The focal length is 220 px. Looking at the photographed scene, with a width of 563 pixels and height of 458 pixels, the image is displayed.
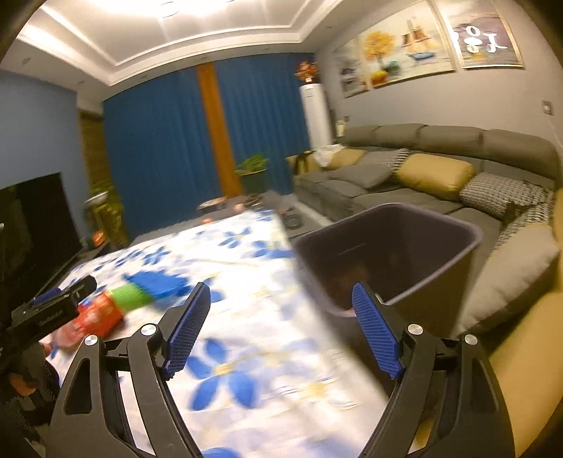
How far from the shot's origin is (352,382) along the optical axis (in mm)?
156

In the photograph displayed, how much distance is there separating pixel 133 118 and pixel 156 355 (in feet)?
12.511

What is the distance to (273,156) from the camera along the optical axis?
3343 millimetres

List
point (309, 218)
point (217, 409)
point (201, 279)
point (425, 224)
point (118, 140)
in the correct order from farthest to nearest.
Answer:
point (118, 140), point (309, 218), point (201, 279), point (425, 224), point (217, 409)

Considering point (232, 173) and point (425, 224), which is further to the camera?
point (232, 173)

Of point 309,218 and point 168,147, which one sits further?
point 168,147

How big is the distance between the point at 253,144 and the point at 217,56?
161.2cm

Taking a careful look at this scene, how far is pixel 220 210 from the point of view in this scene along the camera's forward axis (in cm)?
180.0

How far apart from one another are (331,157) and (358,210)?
1.269m

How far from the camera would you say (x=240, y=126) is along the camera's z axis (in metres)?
3.059

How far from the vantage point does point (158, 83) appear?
245.4 cm

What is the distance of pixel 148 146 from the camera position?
9.035 ft

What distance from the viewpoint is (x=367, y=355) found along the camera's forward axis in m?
0.179

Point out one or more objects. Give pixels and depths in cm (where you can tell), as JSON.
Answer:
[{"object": "bin", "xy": [387, 254], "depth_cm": 40.6}, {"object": "grey sofa", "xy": [404, 197], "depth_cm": 133.9}, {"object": "red bag", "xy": [100, 315]}]

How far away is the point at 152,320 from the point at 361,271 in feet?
1.298

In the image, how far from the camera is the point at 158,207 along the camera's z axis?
3.089 metres

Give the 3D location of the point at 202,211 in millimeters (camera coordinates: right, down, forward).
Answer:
(-675, -160, 1807)

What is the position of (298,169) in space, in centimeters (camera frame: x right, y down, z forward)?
(23.6, -79.2, 278.2)
